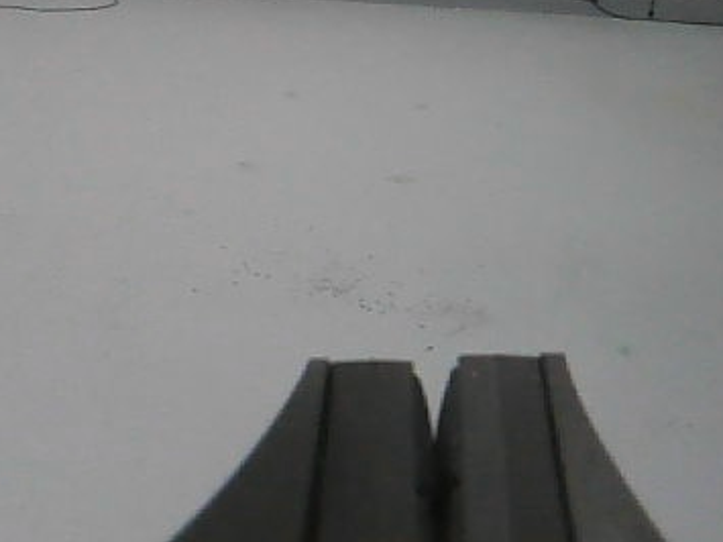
Operator: What's the range from the camera to the grey floor located at 110,174? I need it in m. Round it. Tell me briefly.
Robot: The depth is 2.3 m.
Operator: What's the 3D distance the grey floor located at 110,174 to the point at 695,414? I need it in m. Round it. Tell me briefly.
Robot: My estimate is 1.3 m.
Operator: Checking: how far is the point at 469,92 from my camera right now? I need it in m. Round it. Tell me briefly.
Robot: 2.8 m from the camera.
Operator: Estimate the true distance between the point at 495,530 and the point at 102,363. I need it in m. Round it. Tell me briefly.
Robot: About 1.6 m.
Operator: Tell me if the point at 495,530 is farther away than the point at 695,414. Reply YES or NO.
Robot: NO
Operator: Which one is more in the foreground, the point at 25,145 or the point at 465,257? Tell me briefly.
Robot: Should be the point at 465,257.
Operator: So how far away from us is the point at 102,363 in this picture? I need it in m. Round it. Tell me briefly.
Robot: That's 1.7 m.
